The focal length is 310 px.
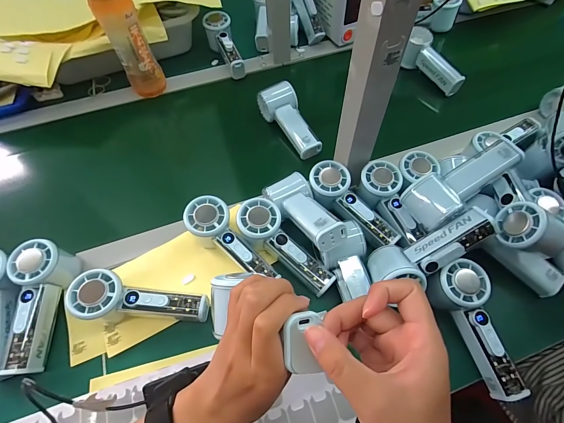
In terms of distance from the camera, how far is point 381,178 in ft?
1.42

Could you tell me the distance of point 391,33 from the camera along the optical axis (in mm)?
286

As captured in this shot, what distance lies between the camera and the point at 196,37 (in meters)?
0.68

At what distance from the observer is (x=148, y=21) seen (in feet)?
1.94

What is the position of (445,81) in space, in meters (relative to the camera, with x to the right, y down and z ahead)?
(0.313, -0.248, 0.586)

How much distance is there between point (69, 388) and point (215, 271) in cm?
21.3

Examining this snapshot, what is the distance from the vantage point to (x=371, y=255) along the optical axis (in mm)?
403

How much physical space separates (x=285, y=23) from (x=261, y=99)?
0.573 ft

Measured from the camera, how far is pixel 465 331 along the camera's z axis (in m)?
0.36

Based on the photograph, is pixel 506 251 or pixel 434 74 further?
pixel 434 74

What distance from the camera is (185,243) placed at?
451 millimetres

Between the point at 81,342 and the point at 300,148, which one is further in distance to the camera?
the point at 300,148

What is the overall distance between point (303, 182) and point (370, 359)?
0.26 m

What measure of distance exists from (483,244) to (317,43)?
53.3 centimetres

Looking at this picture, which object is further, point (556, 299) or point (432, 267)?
point (556, 299)

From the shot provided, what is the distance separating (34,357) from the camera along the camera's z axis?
362 millimetres

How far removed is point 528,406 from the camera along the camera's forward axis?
0.52 m

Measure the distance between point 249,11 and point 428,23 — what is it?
40.7 centimetres

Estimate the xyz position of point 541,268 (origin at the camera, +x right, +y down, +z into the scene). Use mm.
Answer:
(335, 73, 386)

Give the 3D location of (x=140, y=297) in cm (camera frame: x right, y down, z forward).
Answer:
(-16.7, 10.2, 36.7)

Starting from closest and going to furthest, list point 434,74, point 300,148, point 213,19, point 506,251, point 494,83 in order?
point 506,251 → point 300,148 → point 434,74 → point 213,19 → point 494,83

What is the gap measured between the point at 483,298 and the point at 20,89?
830 mm

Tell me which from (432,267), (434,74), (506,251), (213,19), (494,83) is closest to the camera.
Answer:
(432,267)
